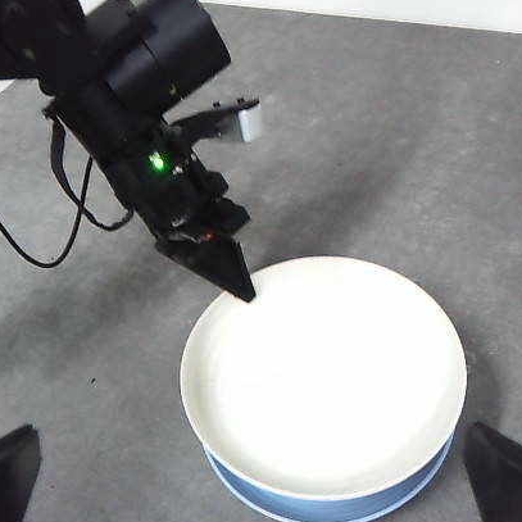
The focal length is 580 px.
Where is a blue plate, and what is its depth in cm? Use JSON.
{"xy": [344, 512], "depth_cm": 39.4}
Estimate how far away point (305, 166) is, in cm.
65.4
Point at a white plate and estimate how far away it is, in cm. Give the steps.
Pixel: (325, 375)
Edges: (204, 452), (454, 327)
Apparent span = √((454 − 204)² + (452 − 327)²) = 280 px
Actual span ≈ 19.3 cm
Depth = focal length × actual span ÷ apparent span = 580 × 19.3 ÷ 280 = 40.0 cm
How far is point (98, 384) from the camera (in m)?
0.53
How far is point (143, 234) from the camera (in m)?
0.64
